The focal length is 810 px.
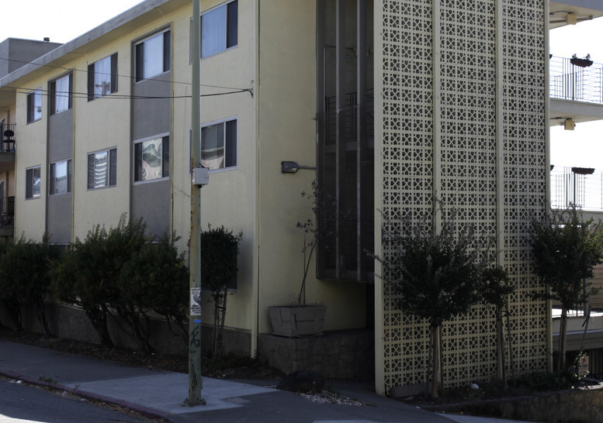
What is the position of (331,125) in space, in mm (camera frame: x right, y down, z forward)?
(640, -1835, 17038)

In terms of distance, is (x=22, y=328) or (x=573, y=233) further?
(x=22, y=328)

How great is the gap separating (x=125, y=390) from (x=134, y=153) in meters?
8.34

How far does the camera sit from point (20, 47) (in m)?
34.3

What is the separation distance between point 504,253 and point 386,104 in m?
4.11

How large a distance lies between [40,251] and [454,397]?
1529cm

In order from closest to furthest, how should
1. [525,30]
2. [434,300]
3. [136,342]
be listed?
[434,300]
[525,30]
[136,342]

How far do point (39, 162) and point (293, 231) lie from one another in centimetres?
1442

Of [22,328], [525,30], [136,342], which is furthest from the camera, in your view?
[22,328]

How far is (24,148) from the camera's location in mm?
29280

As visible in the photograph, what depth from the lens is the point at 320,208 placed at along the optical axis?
53.7ft

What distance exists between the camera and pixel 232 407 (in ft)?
41.7

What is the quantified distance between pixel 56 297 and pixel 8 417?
11.1m

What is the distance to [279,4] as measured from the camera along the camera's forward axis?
1660 centimetres

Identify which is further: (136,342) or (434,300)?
(136,342)

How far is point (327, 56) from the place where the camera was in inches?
678

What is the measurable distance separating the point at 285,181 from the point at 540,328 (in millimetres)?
6209

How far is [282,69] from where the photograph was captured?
1667cm

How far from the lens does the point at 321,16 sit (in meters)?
17.2

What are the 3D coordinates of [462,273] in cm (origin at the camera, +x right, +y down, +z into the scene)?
(280, 108, 1426)

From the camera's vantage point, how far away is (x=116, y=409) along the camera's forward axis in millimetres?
13122

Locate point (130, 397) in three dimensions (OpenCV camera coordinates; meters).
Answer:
(-2.89, 3.15, 13.70)
